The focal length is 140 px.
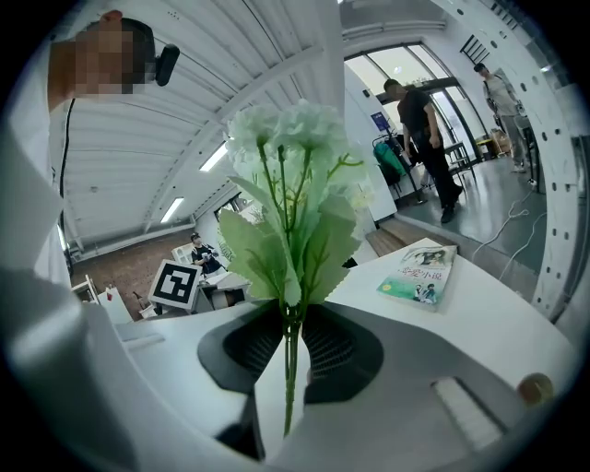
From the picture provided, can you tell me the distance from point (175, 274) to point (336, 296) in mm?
397

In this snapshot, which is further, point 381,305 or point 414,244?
point 414,244

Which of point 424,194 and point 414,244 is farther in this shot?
point 424,194

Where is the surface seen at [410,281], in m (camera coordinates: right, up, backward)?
(0.266, -0.118, -0.261)

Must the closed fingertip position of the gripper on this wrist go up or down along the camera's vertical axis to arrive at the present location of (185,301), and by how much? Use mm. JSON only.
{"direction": "down", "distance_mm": 40}

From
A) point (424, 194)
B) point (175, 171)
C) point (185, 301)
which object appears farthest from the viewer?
point (424, 194)

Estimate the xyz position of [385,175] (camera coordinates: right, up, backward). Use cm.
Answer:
(185.8, 115.0, -250.1)

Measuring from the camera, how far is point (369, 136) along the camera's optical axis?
2.622 meters

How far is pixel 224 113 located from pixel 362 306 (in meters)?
2.458

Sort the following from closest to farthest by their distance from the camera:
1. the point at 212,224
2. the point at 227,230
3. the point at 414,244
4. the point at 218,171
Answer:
the point at 227,230, the point at 414,244, the point at 218,171, the point at 212,224

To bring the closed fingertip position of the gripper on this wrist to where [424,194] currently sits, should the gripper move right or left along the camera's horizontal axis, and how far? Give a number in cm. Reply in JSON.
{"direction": "right", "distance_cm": 282.8}

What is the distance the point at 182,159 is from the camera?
1.847 metres

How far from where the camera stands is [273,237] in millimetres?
97

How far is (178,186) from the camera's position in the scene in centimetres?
256.2

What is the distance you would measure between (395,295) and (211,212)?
479.9 cm

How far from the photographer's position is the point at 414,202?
238.9cm

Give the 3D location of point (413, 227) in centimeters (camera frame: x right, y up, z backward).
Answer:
(169.6, 5.5, -167.6)

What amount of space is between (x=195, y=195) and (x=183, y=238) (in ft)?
5.897

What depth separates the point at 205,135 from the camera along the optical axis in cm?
163.1

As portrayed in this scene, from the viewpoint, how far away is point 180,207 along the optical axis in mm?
3425

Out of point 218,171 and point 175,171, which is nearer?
point 175,171

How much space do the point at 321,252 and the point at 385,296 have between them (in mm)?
305

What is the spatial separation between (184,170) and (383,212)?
4.054 meters

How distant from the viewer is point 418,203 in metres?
2.237

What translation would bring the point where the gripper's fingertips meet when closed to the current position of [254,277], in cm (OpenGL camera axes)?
(-2.4, 1.8, 0.7)

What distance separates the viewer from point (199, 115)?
4.529 feet

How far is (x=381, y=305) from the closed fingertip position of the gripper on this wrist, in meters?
0.279
